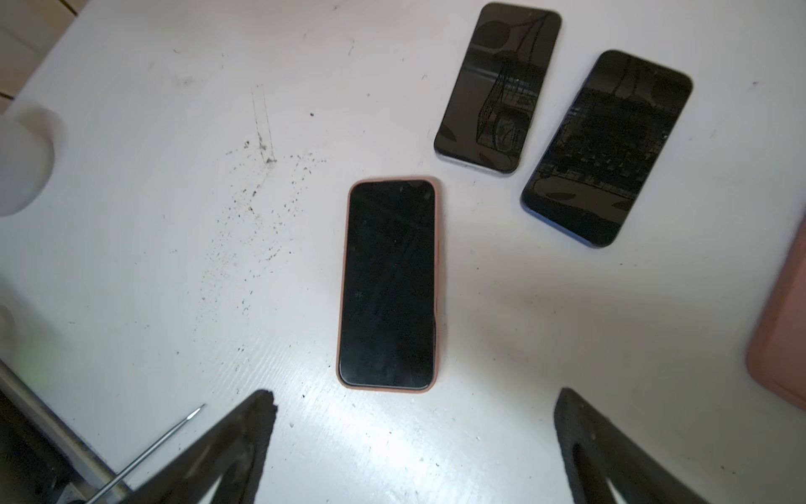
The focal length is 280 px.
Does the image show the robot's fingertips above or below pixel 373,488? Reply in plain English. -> In the image, the robot's fingertips are above pixel 373,488.
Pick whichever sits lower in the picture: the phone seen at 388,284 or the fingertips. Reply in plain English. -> In the picture, the fingertips appear lower than the phone seen at 388,284.
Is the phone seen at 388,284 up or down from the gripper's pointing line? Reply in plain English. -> For pointing at the phone seen at 388,284, the required vertical shift in the gripper frame is down.
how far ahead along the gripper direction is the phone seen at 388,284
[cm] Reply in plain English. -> The approach-axis offset between the TCP and the phone seen at 388,284 is 12 centimetres.
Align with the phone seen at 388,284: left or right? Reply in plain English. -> Aligning the TCP with the phone seen at 388,284 requires a shift to the left.
